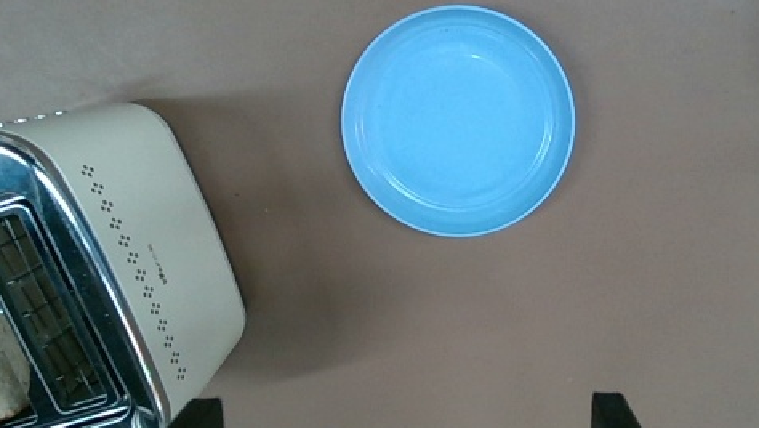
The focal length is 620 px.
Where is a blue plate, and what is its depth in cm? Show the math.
Position in the image: (458, 106)
Edge pixels: (354, 69), (561, 173)
Span in the image = √((561 − 354)² + (173 − 69)²) = 232 px
Physical span ≈ 20.0 cm
Distance from the camera = focal length × physical span ÷ span in the image = 620 × 20.0 ÷ 232 = 53.4 cm
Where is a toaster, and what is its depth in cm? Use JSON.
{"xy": [74, 218], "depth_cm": 38.9}
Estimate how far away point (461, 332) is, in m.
0.597
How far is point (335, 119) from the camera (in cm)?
55.2
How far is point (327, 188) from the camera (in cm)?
56.6
